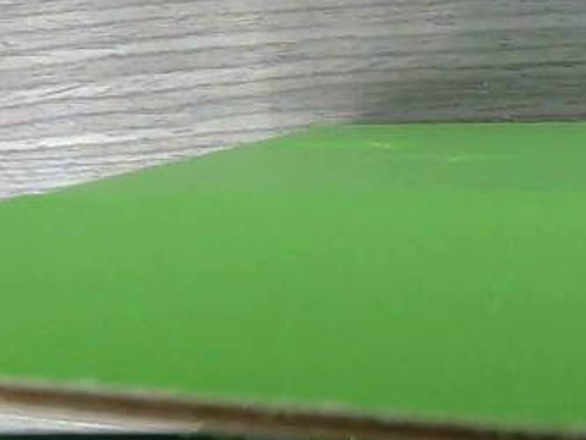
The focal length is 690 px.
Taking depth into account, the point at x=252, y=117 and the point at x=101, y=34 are 4 centimeters apart.
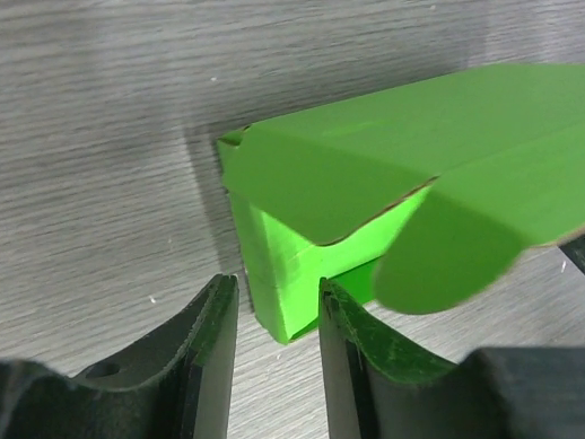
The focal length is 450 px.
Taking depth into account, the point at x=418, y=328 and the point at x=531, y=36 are 17 centimeters apart.
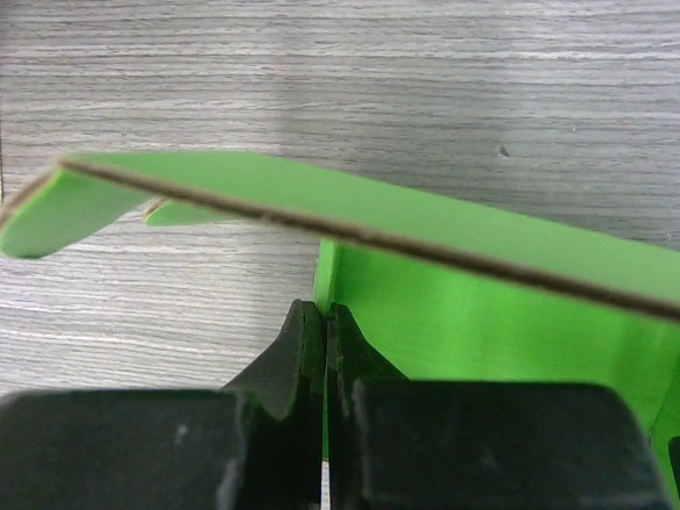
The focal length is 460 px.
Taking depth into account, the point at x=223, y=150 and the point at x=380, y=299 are 7 centimeters apart.
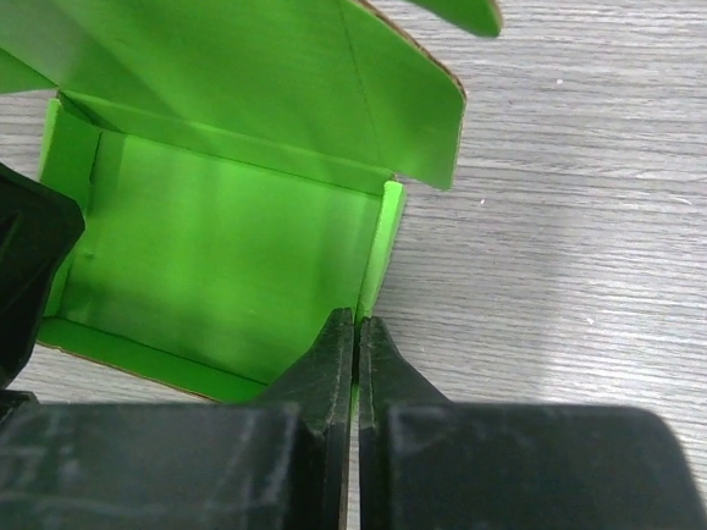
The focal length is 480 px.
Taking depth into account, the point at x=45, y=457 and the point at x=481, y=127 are 16 centimeters apart.
